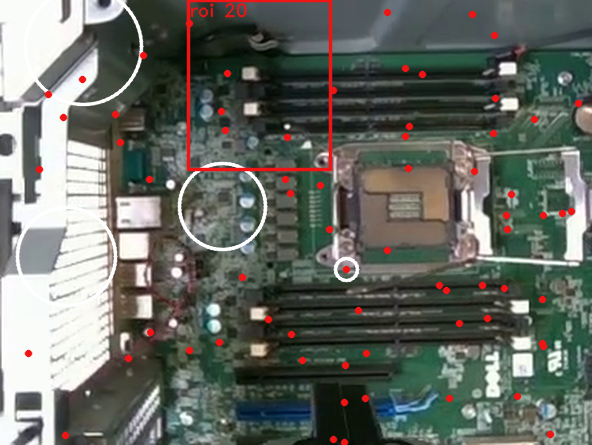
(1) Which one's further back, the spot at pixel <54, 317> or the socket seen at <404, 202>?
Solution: socket seen at <404, 202>
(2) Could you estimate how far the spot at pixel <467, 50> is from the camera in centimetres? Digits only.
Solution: 35.0
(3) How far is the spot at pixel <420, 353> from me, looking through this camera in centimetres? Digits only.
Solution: 36.3
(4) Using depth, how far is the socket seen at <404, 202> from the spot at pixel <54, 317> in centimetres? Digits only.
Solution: 20.7
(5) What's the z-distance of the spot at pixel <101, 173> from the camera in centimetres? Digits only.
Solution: 31.4
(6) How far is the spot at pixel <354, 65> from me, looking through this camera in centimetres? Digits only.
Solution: 35.6
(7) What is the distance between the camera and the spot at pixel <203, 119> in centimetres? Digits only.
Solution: 35.6
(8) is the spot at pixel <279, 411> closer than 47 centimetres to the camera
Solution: yes
